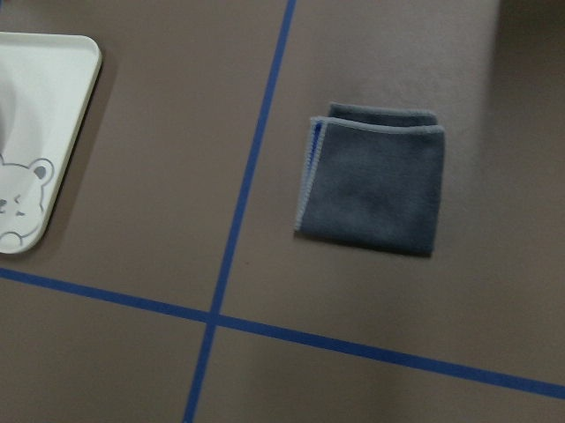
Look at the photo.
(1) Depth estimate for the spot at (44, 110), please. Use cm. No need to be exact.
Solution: 48 centimetres
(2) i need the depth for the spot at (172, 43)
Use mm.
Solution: 473 millimetres
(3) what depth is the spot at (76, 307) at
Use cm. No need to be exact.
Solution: 41 centimetres
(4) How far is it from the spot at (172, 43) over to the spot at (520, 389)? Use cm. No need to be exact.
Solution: 49 centimetres
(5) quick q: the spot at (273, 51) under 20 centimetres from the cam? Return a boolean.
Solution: false
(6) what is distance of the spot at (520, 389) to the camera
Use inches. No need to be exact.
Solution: 13 inches
